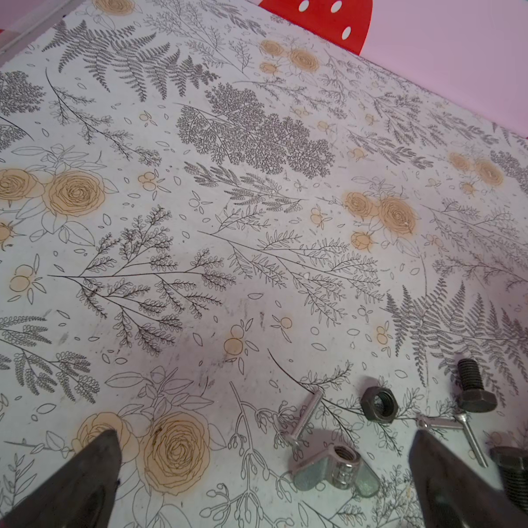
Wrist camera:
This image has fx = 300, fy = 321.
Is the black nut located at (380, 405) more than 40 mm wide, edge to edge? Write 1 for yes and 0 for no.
0
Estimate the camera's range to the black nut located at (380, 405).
about 20.5 cm
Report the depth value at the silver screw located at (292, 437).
about 18.0 cm
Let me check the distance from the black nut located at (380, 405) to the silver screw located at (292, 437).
about 6.8 cm
